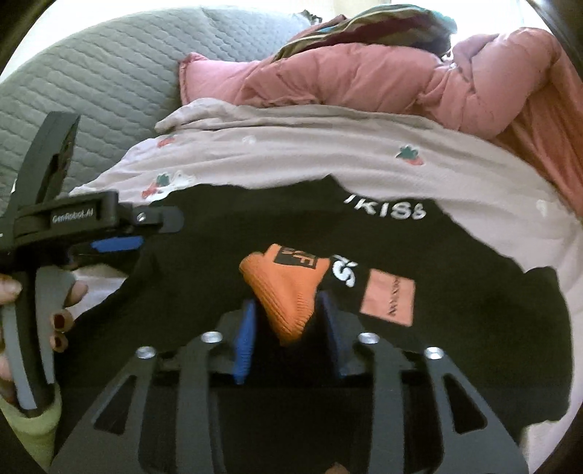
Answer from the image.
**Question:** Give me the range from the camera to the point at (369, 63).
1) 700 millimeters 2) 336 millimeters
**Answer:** 2) 336 millimeters

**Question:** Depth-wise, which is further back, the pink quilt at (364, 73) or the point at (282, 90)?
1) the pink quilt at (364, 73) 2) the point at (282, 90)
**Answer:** 2) the point at (282, 90)

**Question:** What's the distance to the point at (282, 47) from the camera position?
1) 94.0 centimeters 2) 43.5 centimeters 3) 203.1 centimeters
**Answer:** 2) 43.5 centimeters

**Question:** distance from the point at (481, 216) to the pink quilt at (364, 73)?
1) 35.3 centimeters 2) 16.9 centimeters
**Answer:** 1) 35.3 centimeters

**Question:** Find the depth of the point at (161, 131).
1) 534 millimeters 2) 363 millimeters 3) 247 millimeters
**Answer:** 1) 534 millimeters

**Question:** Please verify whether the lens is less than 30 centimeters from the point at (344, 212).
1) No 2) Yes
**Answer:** 2) Yes

